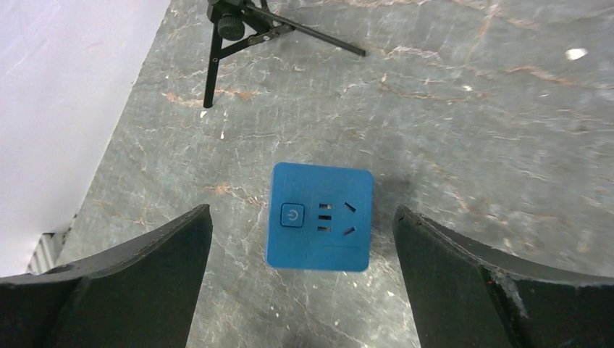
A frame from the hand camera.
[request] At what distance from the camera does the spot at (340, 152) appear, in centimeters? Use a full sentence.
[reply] The camera sees the spot at (340, 152) at a depth of 24.9 centimeters.
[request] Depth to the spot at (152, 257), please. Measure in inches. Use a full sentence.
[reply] From where the picture was taken, the spot at (152, 257) is about 3.6 inches away.
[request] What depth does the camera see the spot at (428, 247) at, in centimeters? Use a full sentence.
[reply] The spot at (428, 247) is at a depth of 10.6 centimeters.
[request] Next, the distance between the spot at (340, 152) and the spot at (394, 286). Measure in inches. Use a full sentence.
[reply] The segment joining the spot at (340, 152) and the spot at (394, 286) has a length of 4.2 inches.
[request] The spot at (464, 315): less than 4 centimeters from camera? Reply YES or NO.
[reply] NO
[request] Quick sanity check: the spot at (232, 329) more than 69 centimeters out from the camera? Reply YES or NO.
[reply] NO
